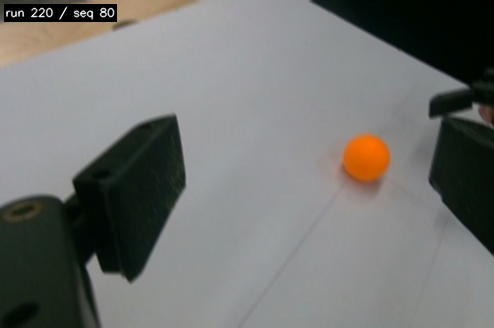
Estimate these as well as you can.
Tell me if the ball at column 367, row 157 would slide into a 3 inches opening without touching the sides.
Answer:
Yep.
